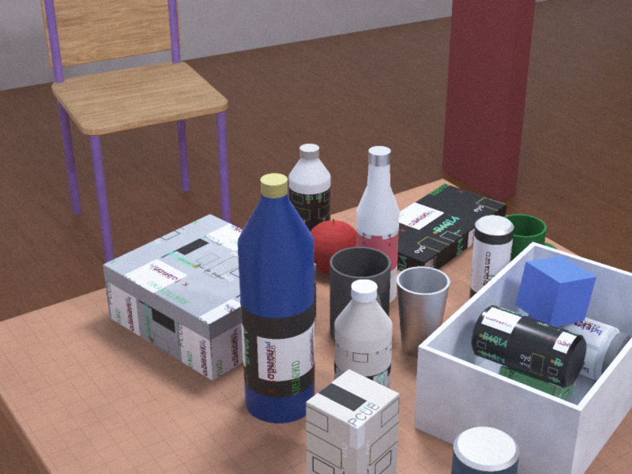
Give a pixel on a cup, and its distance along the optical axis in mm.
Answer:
(420, 306), 1321 mm

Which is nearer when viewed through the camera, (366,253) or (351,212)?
(366,253)

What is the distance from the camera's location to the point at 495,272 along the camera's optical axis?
142.5cm

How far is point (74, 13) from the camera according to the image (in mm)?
3090

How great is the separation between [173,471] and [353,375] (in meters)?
0.24

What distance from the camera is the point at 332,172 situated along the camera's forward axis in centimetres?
364.5

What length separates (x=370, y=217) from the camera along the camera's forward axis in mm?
1417

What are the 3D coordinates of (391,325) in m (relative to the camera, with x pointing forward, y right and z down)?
(1.219, 0.090, 0.105)

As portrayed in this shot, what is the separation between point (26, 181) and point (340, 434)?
2.76m

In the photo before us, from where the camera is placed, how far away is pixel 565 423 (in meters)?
1.10

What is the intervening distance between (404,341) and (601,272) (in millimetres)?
275

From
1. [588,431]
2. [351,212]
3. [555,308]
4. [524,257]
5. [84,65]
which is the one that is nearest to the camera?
[588,431]

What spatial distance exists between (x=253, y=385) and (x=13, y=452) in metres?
1.33

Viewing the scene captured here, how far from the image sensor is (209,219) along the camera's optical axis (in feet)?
5.00

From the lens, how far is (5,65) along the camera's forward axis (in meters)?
4.32

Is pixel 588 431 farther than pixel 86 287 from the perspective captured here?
No

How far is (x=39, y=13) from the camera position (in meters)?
4.28

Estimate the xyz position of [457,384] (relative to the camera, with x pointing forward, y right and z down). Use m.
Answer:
(1.176, 0.162, 0.169)
